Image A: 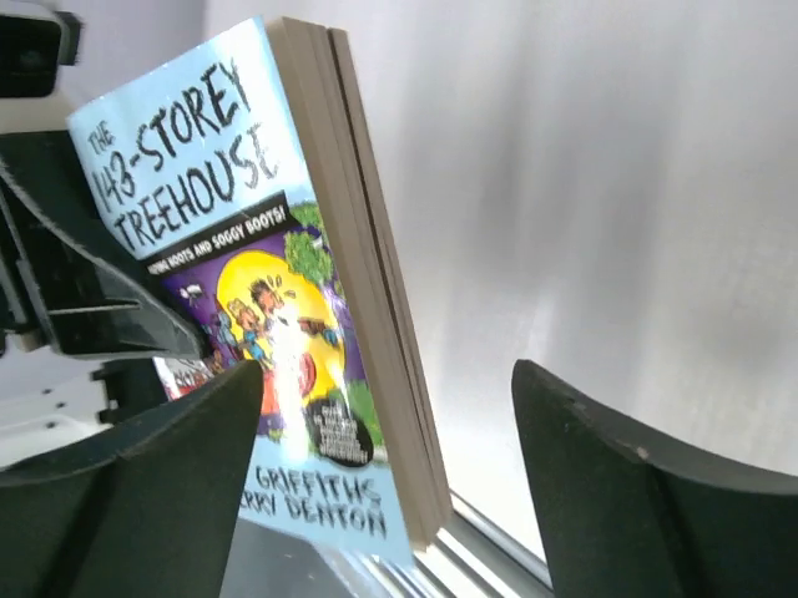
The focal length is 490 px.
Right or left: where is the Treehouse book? left
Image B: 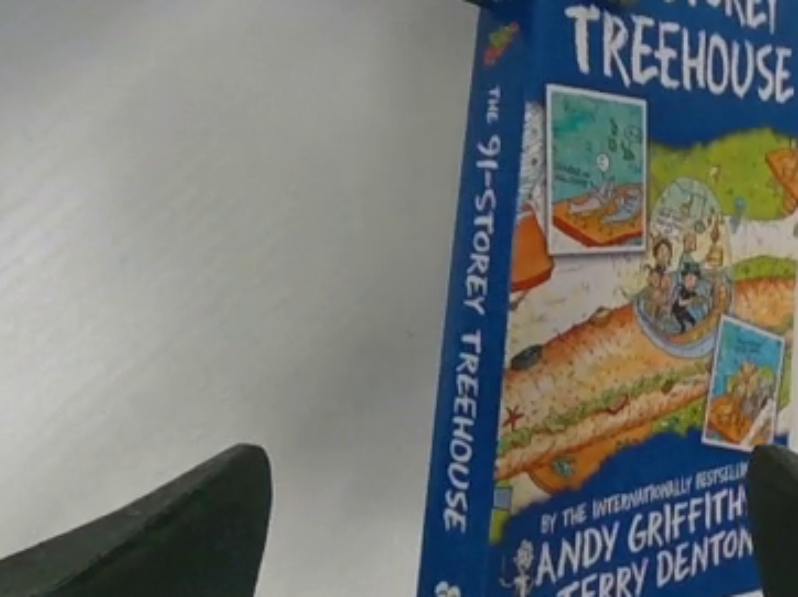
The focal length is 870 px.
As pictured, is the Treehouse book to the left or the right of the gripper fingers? right
